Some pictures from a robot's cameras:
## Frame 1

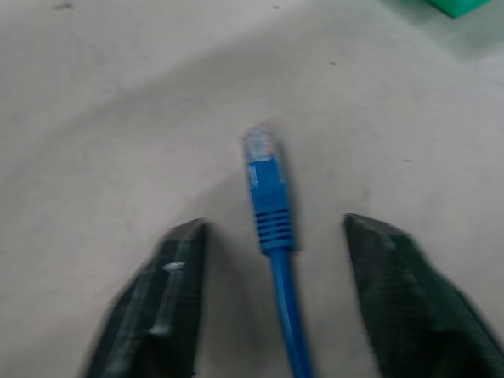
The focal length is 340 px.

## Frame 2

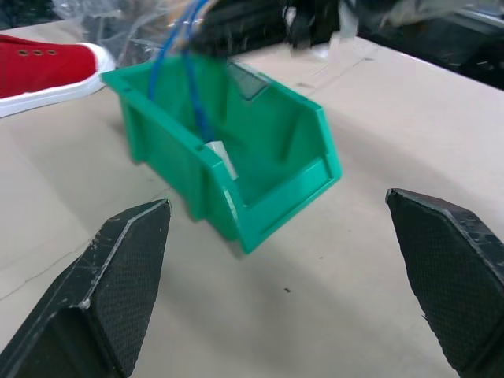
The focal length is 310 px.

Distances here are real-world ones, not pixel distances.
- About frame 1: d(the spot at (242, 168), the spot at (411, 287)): 6 centimeters
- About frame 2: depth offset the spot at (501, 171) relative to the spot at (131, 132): 8 centimeters
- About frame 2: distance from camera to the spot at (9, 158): 28 centimeters
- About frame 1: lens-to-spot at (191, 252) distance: 8 centimeters
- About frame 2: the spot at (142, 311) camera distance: 8 centimeters
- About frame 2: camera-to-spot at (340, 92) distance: 45 centimeters
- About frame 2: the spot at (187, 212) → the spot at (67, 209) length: 9 centimeters
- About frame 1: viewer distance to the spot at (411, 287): 7 centimeters
